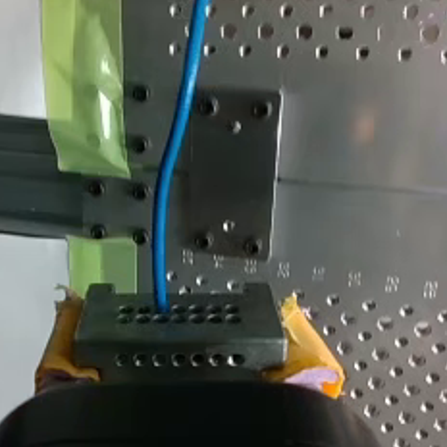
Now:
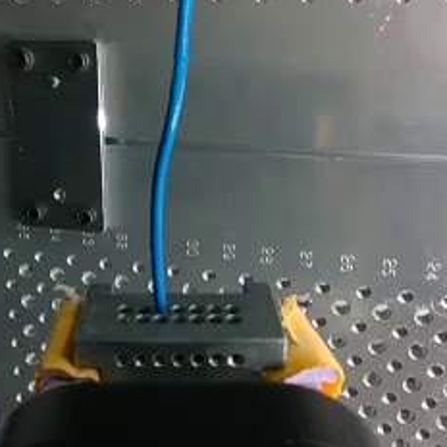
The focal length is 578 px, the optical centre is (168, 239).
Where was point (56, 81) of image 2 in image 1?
[238, 127]
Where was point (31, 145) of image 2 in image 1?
[207, 182]
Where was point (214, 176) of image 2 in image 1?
[381, 215]
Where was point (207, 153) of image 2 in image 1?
[376, 194]
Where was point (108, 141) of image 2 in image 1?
[280, 181]
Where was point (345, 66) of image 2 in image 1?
out of view
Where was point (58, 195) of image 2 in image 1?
[227, 226]
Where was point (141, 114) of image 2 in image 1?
[315, 158]
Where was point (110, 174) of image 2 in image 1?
[278, 210]
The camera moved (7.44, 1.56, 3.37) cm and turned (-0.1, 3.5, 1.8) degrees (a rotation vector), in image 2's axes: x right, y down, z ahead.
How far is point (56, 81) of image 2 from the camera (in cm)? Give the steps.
Match in image 1: (238, 127)
Lens distortion: small
Without the rotation = (238, 127) rotated by (0.1, -3.5, -1.8) degrees = (199, 125)
Disparity in x = 199 − 56 = 143 px
Pixels from centre = 199 − 168 = 31 px
Depth = (focal length × move right − pixels from centre × move ahead) ÷ disparity = (578 × 7.44 − 31 × 3.37) ÷ 143 = (4300.32 − 104.47) ÷ 143 = 4195.85 ÷ 143 = 29.3 cm
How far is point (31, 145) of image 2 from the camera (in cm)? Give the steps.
Match in image 1: (207, 182)
Lens distortion: small
Without the rotation = (207, 182) rotated by (0.1, -3.5, -1.8) degrees = (170, 180)
Disparity in x = 170 − 31 = 139 px
Pixels from centre = 170 − 168 = 2 px
Depth = (focal length × move right − pixels from centre × move ahead) ÷ disparity = (578 × 7.44 − 2 × 3.37) ÷ 139 = (4300.32 − 6.74) ÷ 139 = 4293.58 ÷ 139 = 30.9 cm
